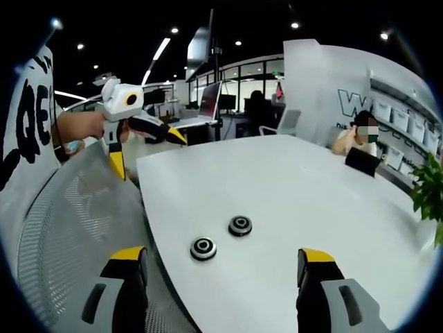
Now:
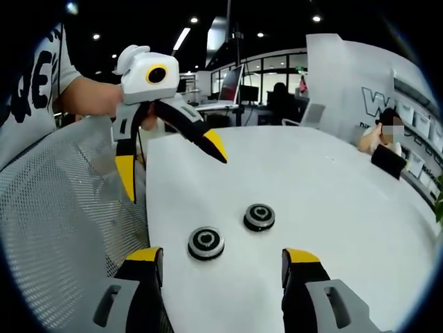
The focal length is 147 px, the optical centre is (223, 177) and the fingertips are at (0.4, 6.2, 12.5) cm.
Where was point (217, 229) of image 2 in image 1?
[209, 238]
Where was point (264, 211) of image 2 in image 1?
[243, 221]
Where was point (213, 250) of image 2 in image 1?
[208, 252]
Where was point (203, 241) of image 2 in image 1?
[201, 246]
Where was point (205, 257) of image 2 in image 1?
[204, 258]
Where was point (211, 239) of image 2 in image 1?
[207, 245]
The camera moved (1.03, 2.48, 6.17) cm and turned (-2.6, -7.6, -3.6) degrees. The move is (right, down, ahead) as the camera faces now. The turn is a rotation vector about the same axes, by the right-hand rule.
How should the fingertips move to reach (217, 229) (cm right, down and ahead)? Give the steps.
In image 1: (209, 238)
Lens distortion: small
Without the rotation = (209, 238) rotated by (2.6, 7.6, 3.6) degrees = (225, 230)
Disparity in x = 225 − 217 = 8 px, too small to triangulate
Depth by eye ≈ 17.3 cm
Right of the camera ≈ -0.7 cm
Down from the camera ≈ 6.5 cm
From the fingertips = (right, down, depth) − fingertips = (-0.7, 6.5, 17.3) − (0.4, 6.2, 12.5) = (-1.1, 0.3, 4.8) cm
Would closing now pinch that exact spot? no
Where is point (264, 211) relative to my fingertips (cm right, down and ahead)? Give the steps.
In image 1: (243, 221)
Lens distortion: small
Without the rotation = (243, 221) rotated by (2.6, 7.6, 3.6) degrees = (260, 217)
Disparity in y = 217 − 211 = 6 px, too small to triangulate
Depth by eye ≈ 19.8 cm
Right of the camera ≈ 5.9 cm
Down from the camera ≈ 4.8 cm
From the fingertips = (right, down, depth) − fingertips = (5.9, 4.8, 19.8) − (0.4, 6.2, 12.5) = (5.5, -1.4, 7.3) cm
Would closing now pinch that exact spot? no
